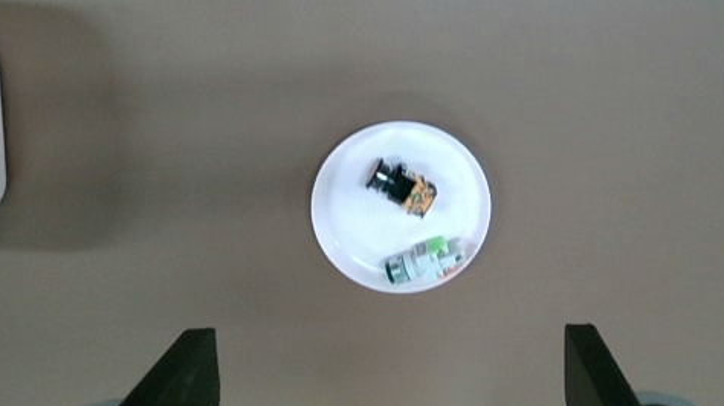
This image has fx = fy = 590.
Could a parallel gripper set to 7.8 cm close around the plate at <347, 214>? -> Nope.
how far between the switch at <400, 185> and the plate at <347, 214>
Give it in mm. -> 72
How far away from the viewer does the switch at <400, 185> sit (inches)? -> 23.4
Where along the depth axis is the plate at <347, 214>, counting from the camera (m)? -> 0.621
